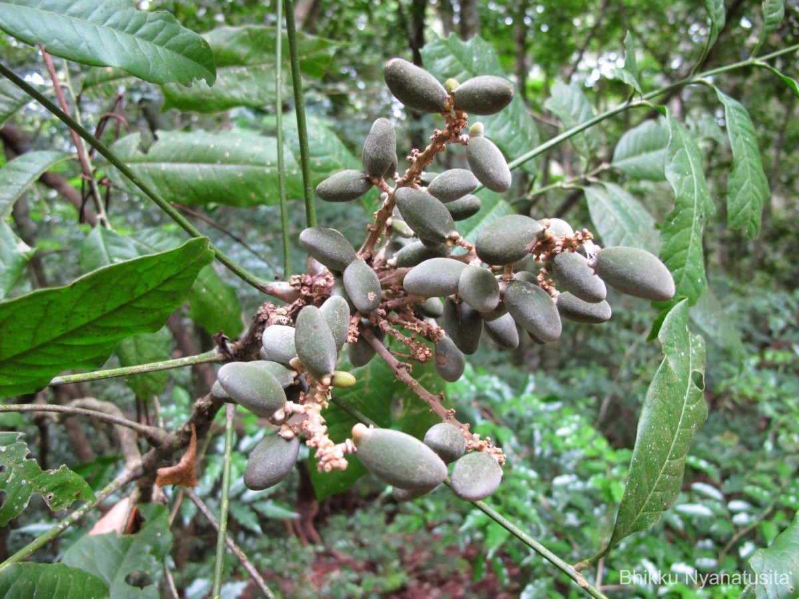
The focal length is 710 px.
[INFO] the spot at pixel 677,371 depth estimate: 271 millimetres
[INFO] farther object (the leaf with holes at 664,428 | the green oval fruit at 398,458): the leaf with holes
[INFO] nearest to cam (the spot at pixel 755,193|the cluster of fruit at 425,295): the cluster of fruit at 425,295
